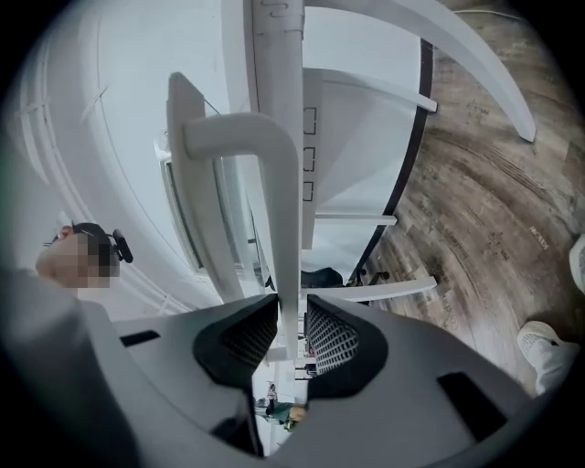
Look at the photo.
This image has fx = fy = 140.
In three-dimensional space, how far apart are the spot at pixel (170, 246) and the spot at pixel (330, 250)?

I'd say 171.8 cm.

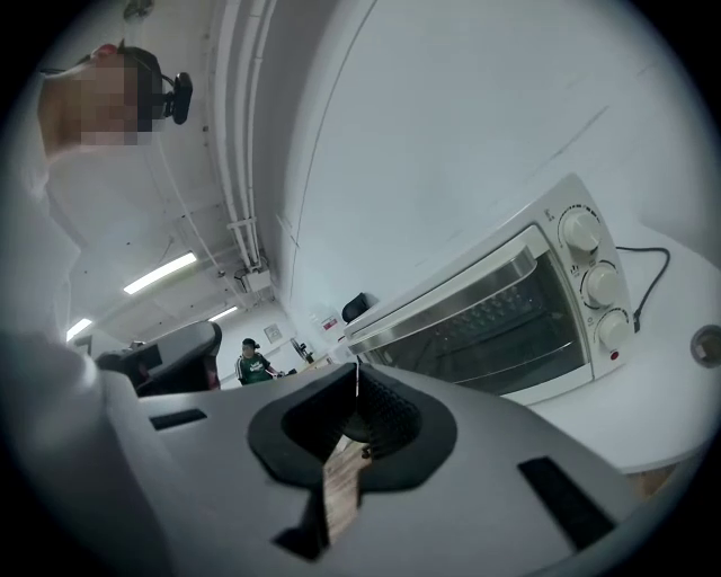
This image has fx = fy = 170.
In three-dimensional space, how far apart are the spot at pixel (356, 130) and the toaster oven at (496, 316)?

I'd say 101.2 cm.

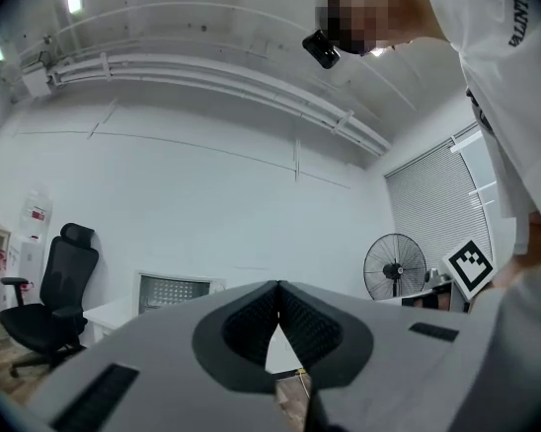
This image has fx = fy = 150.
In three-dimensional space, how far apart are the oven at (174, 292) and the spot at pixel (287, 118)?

I'd say 226.2 cm.

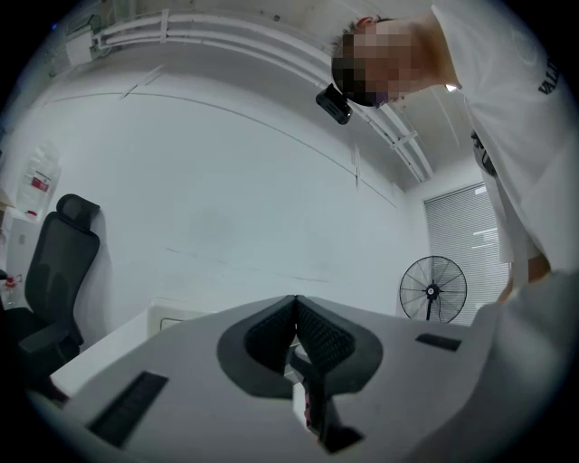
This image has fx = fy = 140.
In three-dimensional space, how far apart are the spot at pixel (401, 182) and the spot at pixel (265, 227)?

I'd say 250.9 cm.

